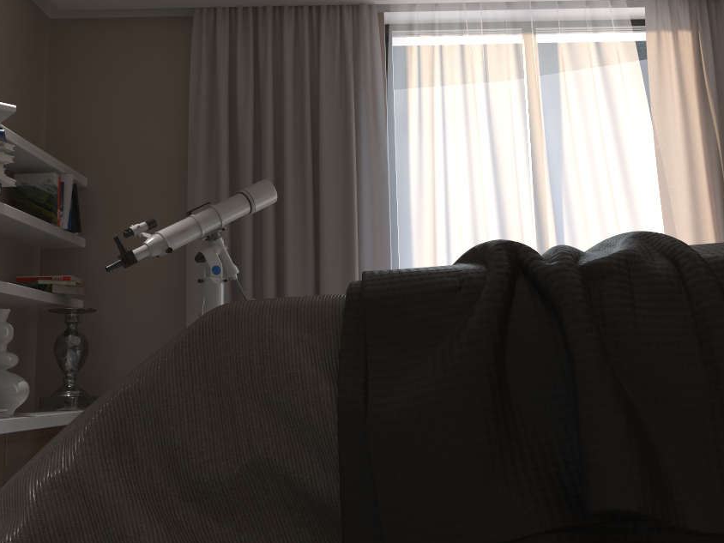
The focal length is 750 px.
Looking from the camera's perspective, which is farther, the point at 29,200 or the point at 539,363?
the point at 29,200

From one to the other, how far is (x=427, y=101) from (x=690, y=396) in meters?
3.58

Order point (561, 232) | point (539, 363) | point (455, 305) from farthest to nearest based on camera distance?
point (561, 232), point (455, 305), point (539, 363)

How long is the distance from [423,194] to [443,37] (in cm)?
89

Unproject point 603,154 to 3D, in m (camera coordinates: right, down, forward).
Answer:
(1.29, -0.62, 3.94)

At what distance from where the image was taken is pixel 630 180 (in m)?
3.92

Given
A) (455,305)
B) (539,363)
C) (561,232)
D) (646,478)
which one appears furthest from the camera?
(561,232)

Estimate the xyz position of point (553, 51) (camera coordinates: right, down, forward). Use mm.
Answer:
(1048, -1200, 4029)

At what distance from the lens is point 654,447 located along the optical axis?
56cm

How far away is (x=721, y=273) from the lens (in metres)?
0.63

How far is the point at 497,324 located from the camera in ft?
2.05

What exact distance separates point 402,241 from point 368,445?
11.1 ft

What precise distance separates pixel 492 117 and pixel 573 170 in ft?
1.69

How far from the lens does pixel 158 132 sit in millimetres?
4166

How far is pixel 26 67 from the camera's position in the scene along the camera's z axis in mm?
4008

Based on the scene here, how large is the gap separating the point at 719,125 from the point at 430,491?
3.87 meters

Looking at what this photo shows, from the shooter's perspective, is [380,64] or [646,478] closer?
[646,478]

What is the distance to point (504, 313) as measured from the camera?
63 cm

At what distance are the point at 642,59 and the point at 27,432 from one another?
811 inches

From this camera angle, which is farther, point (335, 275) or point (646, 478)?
point (335, 275)

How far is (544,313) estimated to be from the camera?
2.08 ft

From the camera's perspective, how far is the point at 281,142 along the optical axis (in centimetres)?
405

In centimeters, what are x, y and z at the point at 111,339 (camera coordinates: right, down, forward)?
(-128, 35, 402)
